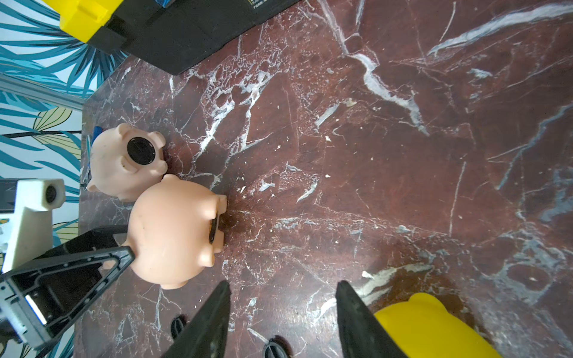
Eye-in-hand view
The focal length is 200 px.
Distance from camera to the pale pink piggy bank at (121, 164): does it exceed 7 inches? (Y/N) Y.
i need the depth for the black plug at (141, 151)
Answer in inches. 13.3
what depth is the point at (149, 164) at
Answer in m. 0.344
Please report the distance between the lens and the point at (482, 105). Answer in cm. 16.9
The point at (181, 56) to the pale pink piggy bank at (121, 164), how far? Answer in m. 0.190
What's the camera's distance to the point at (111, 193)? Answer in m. 0.328
